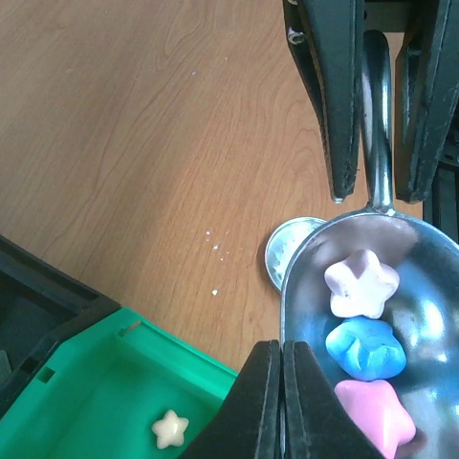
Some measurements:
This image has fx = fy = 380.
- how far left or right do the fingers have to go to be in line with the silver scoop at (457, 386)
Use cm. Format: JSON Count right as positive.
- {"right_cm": 5}
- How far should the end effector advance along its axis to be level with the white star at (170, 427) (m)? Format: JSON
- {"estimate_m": 0.10}
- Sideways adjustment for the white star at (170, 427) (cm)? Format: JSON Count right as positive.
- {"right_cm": -7}
